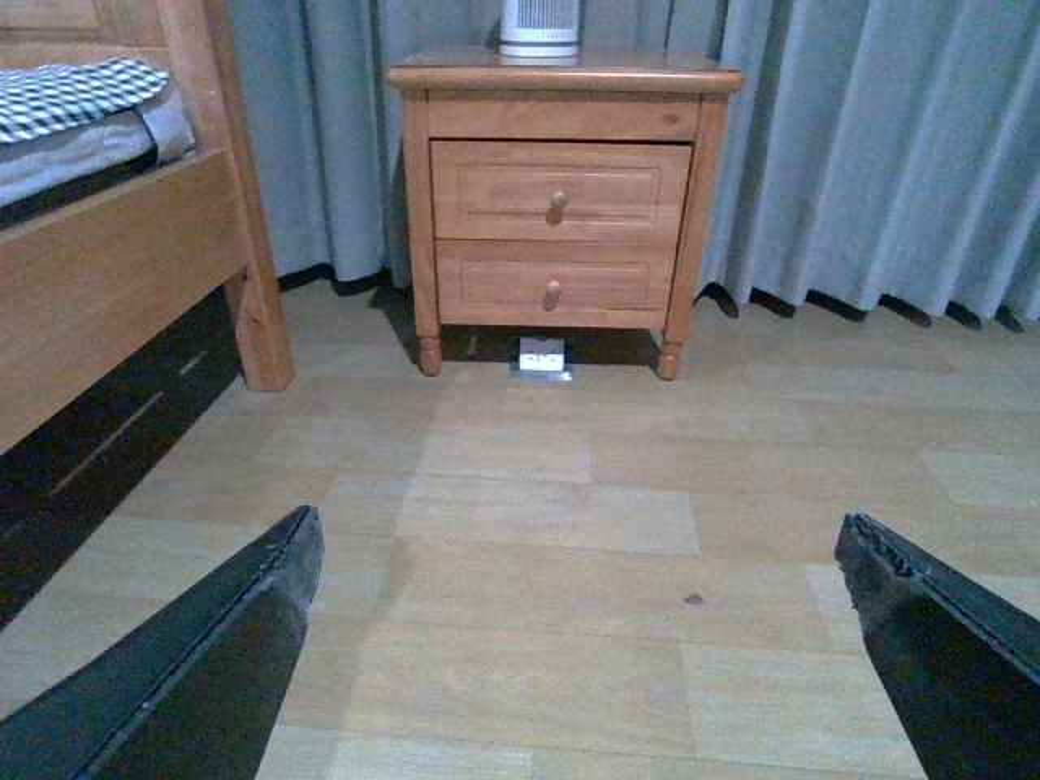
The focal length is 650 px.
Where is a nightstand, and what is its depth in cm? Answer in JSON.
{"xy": [561, 174], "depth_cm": 91.0}
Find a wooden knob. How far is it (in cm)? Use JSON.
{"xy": [554, 288], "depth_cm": 99.2}
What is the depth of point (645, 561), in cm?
78.4
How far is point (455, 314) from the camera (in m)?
1.022
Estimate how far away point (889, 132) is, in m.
1.106
